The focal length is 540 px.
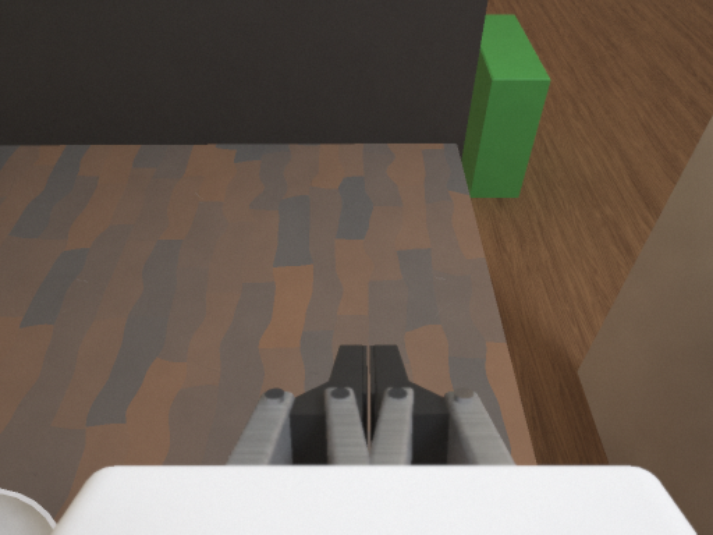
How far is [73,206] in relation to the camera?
2.152 ft

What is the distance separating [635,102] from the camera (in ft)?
6.715

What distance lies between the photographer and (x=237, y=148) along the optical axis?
2.443ft

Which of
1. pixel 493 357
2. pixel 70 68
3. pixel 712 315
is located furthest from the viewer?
pixel 712 315

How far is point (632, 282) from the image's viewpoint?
37.96 inches

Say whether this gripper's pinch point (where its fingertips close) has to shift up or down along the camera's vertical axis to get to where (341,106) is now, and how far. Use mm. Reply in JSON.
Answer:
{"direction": "up", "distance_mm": 243}

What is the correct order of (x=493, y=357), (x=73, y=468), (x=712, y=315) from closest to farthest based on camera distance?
(x=73, y=468) < (x=493, y=357) < (x=712, y=315)

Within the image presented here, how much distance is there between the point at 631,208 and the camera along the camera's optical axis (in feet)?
5.273

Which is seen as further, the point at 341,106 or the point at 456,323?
the point at 341,106

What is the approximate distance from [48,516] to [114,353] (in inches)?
7.00

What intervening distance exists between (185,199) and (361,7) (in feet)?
1.017

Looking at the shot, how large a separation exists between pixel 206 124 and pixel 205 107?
0.025m

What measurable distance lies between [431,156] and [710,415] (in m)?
0.536

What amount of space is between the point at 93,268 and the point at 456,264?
1.293 ft

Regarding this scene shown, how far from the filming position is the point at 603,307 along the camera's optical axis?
133.8 cm

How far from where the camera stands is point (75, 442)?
444mm

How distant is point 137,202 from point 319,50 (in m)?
0.291

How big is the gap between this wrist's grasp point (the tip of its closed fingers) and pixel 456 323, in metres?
0.389

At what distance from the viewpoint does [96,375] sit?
1.603 ft

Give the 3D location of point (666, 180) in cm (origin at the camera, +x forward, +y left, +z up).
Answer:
(170.3, -98.3, 27.6)

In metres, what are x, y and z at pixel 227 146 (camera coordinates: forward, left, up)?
(0.747, 0.179, 0.168)

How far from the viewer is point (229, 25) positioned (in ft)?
2.084

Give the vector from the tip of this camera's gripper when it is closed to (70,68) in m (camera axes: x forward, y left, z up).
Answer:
(0.517, 0.361, 0.277)

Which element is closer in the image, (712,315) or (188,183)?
(188,183)

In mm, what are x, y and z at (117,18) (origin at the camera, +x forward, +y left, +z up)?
(628, 279, 291)

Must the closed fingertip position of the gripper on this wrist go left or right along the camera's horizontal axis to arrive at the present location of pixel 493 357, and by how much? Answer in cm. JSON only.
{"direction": "right", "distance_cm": 12.5}
